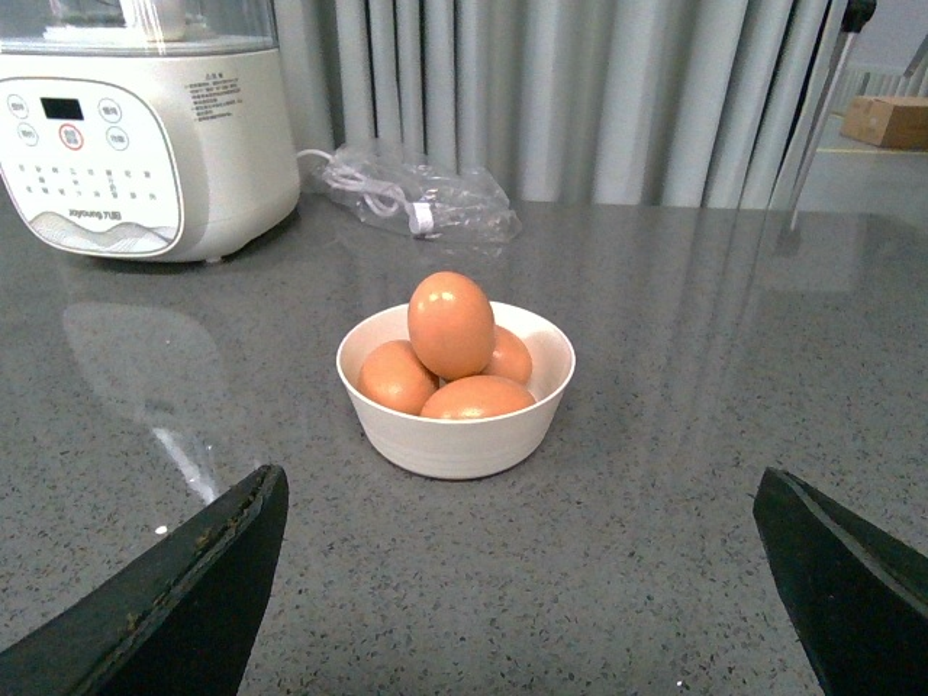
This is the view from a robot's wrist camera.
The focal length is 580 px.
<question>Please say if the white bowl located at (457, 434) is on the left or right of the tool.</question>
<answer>Left.</answer>
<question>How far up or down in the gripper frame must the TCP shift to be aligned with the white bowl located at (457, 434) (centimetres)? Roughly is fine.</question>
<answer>Down by 8 centimetres.</answer>
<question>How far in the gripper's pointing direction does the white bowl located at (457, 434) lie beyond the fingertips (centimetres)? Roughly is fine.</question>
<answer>Approximately 12 centimetres.</answer>
